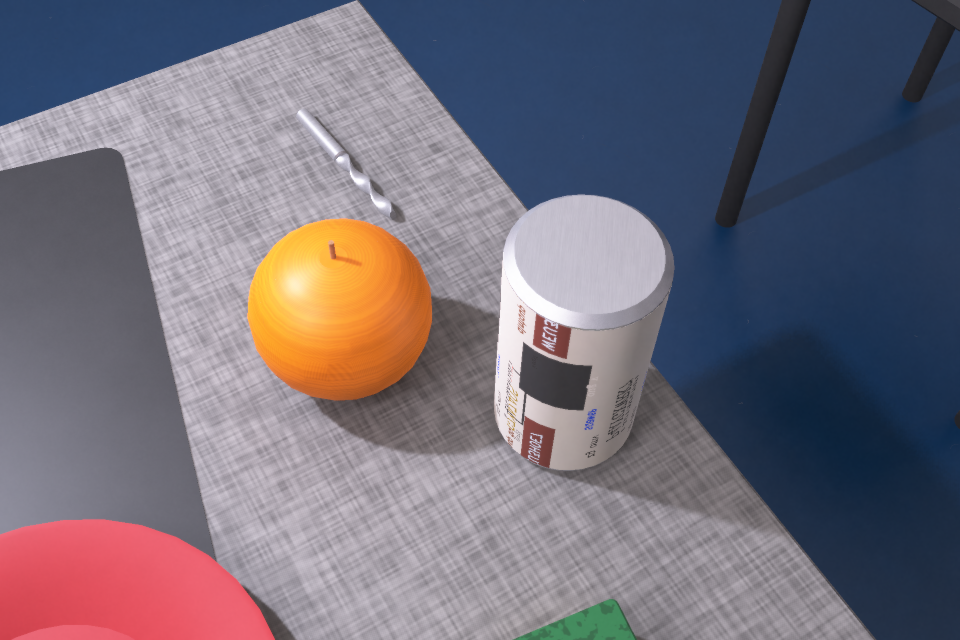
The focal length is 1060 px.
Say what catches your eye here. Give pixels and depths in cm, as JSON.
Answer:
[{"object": "can", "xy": [577, 328], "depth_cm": 39.2}]

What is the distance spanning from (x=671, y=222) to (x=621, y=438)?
3.046 ft

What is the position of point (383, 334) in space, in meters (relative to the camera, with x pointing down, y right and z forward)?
(0.006, -0.042, 0.458)

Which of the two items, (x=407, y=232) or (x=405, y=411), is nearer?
(x=405, y=411)

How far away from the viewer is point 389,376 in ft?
1.557

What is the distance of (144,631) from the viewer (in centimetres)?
43.6

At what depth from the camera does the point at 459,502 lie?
0.479 m

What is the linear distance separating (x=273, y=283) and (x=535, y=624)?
18.3cm

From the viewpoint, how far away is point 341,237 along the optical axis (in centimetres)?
46.8

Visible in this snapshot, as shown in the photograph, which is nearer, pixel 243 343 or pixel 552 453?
pixel 552 453

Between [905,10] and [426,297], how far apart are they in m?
1.409

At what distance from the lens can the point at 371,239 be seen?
0.471 metres

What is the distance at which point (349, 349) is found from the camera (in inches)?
17.88

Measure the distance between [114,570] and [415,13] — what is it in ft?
4.223

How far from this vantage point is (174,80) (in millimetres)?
632

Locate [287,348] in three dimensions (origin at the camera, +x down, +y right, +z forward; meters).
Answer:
(0.012, -0.083, 0.458)

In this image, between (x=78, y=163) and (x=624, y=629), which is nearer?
(x=624, y=629)

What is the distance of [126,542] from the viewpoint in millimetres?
448
